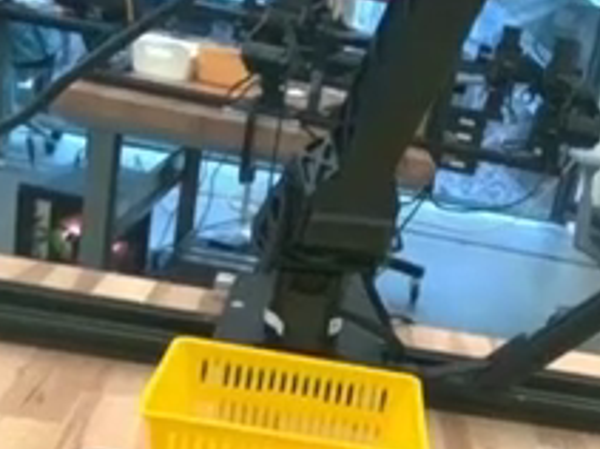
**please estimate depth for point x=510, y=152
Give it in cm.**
The depth is 232.3 cm.

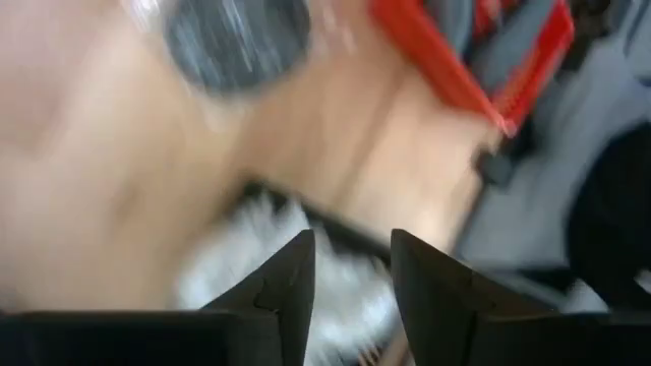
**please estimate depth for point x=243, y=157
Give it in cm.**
The depth is 23.1 cm.

